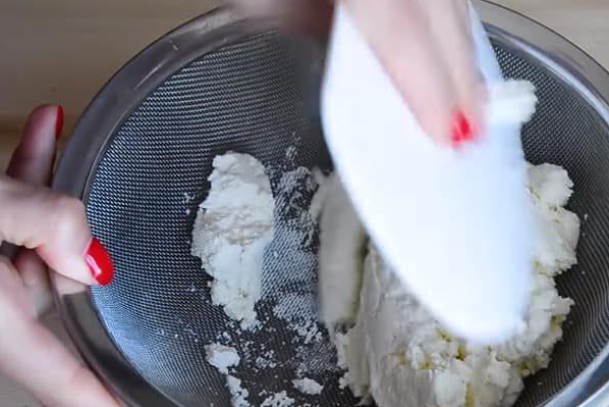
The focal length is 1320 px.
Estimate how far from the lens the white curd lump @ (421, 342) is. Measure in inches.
19.9 in
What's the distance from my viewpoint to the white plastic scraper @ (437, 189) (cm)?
43.4 cm
